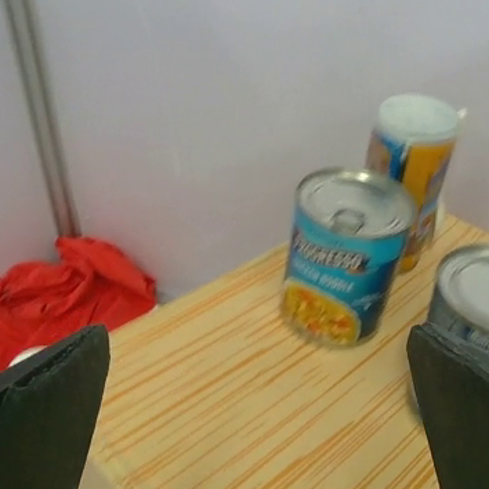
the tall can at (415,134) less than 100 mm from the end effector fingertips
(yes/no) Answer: No
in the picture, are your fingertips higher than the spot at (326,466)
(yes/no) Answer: Yes
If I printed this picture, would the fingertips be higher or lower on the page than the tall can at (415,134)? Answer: Lower
